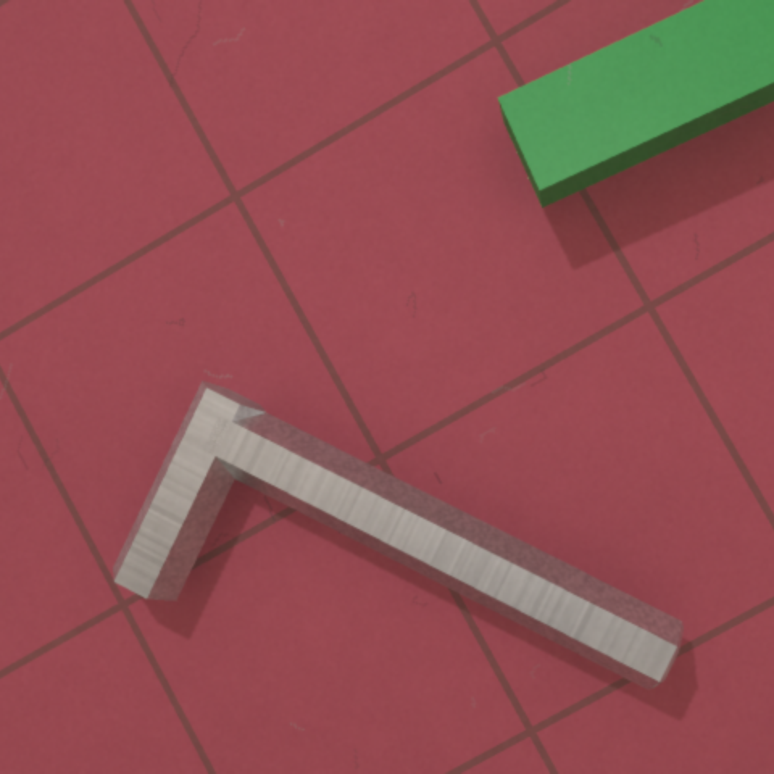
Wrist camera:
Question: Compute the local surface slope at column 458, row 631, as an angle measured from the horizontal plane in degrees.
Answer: 0

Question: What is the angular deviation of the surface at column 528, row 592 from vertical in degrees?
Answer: 90

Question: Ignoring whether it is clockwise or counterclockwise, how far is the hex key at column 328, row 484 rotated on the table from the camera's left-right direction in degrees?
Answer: 26

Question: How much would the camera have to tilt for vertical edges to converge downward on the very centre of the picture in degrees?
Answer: 11

